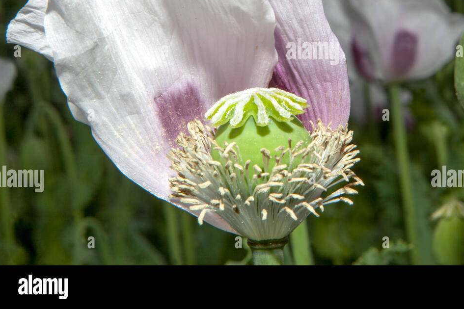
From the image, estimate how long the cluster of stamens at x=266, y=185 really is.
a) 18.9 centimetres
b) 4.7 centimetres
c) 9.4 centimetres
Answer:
b
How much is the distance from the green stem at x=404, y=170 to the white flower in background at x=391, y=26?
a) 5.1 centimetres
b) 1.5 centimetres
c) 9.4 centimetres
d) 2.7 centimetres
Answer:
c
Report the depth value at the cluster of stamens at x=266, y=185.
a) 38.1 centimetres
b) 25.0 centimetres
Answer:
b
